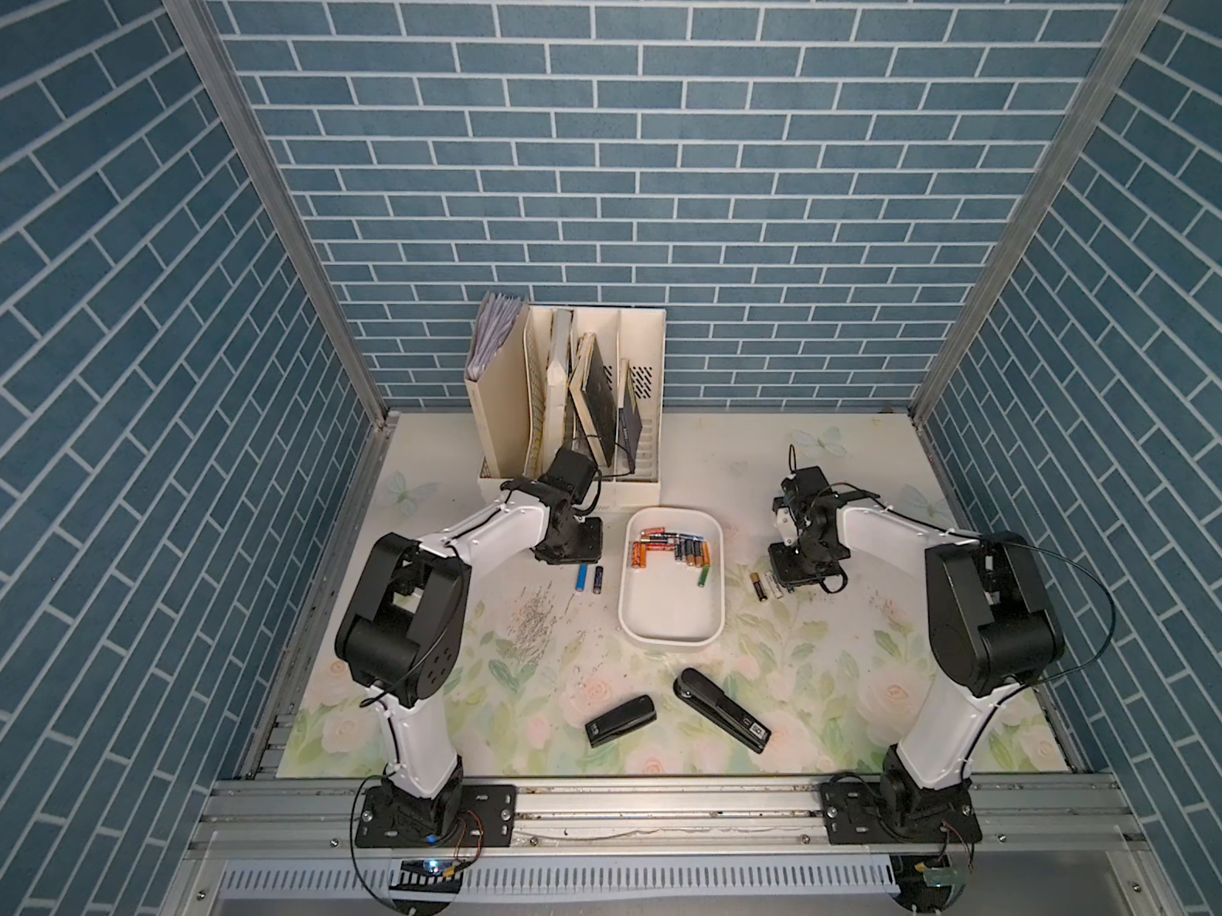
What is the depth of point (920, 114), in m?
0.825
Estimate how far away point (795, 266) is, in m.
1.009
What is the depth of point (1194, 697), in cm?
66.9
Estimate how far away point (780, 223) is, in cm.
94.7
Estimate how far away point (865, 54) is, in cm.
76.3
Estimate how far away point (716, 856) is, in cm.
73.2
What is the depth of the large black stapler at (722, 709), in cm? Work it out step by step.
Opposite edges: (674, 676), (770, 742)
Physical span ≈ 15.8 cm
Span in pixels = √((770 − 674)² + (742 − 676)²) = 116 px
Focal length ≈ 570 px
Distance from the camera = focal length × physical span / span in pixels = 570 × 15.8 / 116 = 77.6 cm
